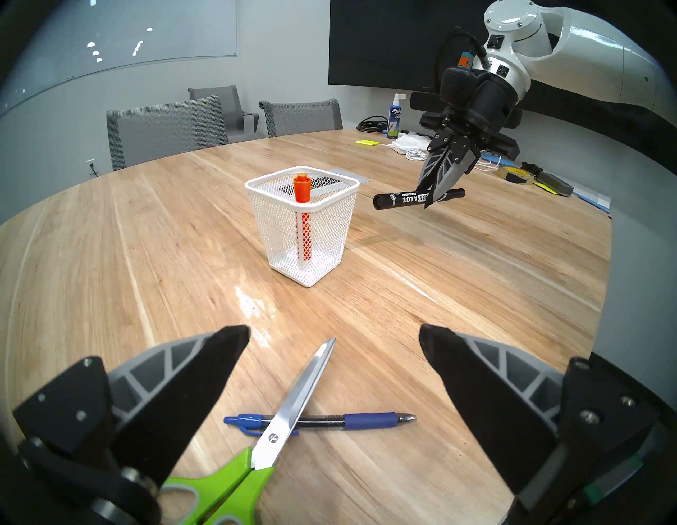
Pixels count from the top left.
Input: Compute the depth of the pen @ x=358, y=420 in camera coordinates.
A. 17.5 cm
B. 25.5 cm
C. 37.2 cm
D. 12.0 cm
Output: A
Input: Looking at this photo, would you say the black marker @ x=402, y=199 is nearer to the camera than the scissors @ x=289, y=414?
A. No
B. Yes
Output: A
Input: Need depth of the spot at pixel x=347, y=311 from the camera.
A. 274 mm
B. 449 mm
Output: A
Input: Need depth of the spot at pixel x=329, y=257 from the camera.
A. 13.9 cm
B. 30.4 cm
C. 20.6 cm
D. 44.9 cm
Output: B
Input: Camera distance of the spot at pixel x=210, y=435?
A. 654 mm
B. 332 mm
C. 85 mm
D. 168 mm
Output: D
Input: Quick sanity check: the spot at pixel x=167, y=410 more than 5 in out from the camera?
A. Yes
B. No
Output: B
